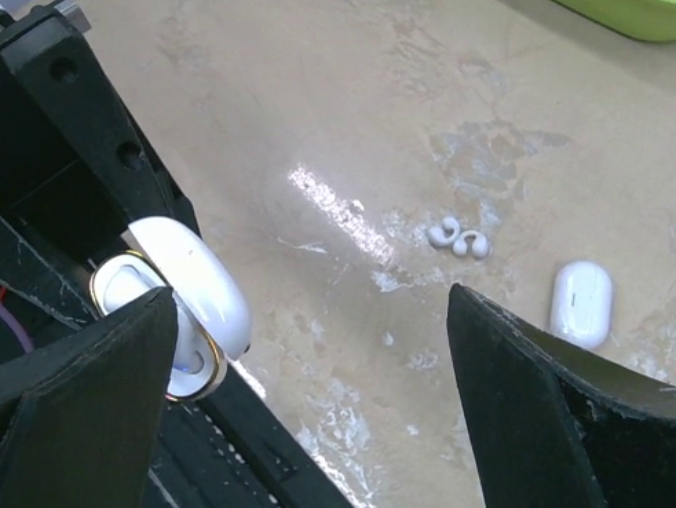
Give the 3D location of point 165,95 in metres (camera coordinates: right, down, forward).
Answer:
(-0.178, -0.164, 0.545)

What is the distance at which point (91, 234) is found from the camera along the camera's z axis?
21.5cm

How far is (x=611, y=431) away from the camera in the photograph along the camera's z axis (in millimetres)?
68

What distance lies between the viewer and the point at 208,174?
20.09 inches

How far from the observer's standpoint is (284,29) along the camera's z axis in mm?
545

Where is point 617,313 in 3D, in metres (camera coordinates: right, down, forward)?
(0.212, 0.045, 0.419)

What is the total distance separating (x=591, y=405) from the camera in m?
0.073

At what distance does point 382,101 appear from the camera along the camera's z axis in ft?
1.650

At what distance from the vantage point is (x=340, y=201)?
0.481 meters

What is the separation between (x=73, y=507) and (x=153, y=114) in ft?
1.681

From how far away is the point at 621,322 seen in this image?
0.417 metres

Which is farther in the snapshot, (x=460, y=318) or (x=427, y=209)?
(x=427, y=209)

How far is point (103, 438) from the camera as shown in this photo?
0.097 m

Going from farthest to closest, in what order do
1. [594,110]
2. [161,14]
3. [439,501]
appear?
[161,14] → [594,110] → [439,501]

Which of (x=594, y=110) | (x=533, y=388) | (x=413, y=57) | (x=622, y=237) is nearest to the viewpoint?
(x=533, y=388)

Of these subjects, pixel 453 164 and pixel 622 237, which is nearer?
pixel 622 237

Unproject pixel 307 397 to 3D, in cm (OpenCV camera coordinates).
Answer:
(-2.5, 11.4, 43.8)

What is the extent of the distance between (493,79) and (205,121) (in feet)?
0.908

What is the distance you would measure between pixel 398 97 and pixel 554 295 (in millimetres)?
224

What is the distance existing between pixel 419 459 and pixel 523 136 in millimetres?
280

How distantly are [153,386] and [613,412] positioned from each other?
97mm

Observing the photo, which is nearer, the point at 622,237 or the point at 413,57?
the point at 622,237

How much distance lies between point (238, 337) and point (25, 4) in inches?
26.53
